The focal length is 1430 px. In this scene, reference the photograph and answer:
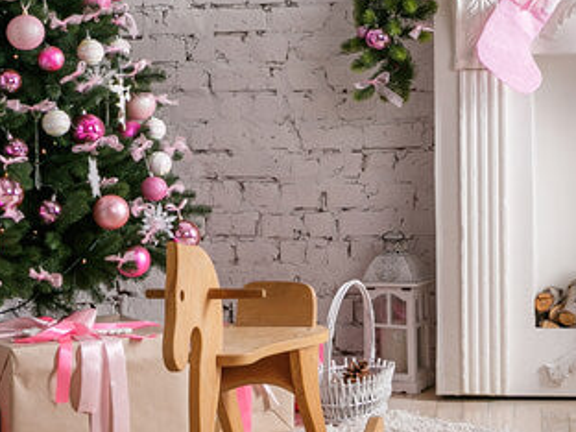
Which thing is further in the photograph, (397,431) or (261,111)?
(261,111)

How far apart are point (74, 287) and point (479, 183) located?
1.31 meters

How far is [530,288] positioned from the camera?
456 cm

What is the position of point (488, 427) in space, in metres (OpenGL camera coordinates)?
(0.58, -0.61, -4.21)

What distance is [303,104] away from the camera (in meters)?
4.91

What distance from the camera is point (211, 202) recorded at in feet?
16.3

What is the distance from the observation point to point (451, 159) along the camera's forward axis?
4.56 meters

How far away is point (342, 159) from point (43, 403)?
4.93ft

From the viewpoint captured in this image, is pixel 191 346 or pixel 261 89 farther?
pixel 261 89

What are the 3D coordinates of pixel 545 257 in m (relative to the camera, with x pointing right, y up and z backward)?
(0.87, -0.14, -4.86)

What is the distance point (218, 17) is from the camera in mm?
4917

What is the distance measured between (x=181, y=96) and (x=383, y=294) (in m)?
0.97

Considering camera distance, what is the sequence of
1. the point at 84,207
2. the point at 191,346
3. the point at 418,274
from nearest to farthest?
the point at 191,346
the point at 84,207
the point at 418,274

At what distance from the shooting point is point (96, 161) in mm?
4111

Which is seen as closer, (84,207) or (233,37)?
(84,207)

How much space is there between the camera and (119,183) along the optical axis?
4132 mm

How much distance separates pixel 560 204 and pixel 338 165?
0.76 meters

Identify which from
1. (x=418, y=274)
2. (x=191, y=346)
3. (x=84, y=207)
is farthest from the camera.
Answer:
(x=418, y=274)

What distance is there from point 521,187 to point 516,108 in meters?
0.25

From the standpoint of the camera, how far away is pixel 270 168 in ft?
16.2

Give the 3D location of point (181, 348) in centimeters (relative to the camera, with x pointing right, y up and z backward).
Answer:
(-22, -27, -298)

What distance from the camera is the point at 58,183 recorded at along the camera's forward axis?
408cm

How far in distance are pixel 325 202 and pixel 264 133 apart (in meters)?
0.31
